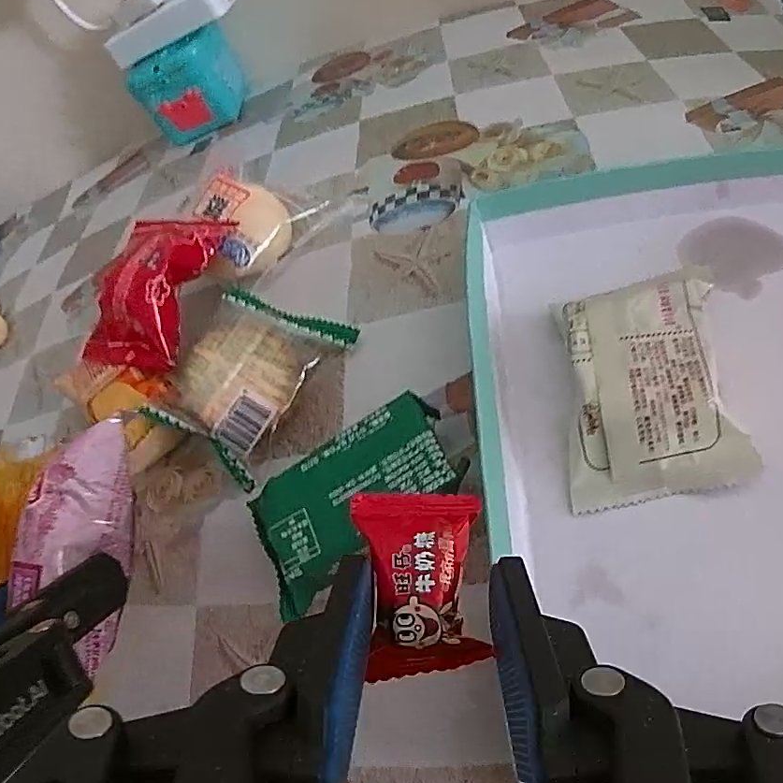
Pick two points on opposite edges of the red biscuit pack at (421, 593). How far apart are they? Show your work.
True span ≈ 3.9 cm
Endpoints: (414, 494), (427, 671)
Span in pixels = √((427 - 414)² + (671 - 494)²) = 177 px
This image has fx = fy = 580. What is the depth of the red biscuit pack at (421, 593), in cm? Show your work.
Depth = focal length · true span / span in pixels = 580 · 3.9 / 177 = 12.8 cm
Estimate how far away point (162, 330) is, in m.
0.241
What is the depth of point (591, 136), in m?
0.279
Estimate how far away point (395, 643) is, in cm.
11.7
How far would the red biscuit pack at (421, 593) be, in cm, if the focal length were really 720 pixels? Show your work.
Depth = focal length · true span / span in pixels = 720 · 3.9 / 177 = 15.9 cm
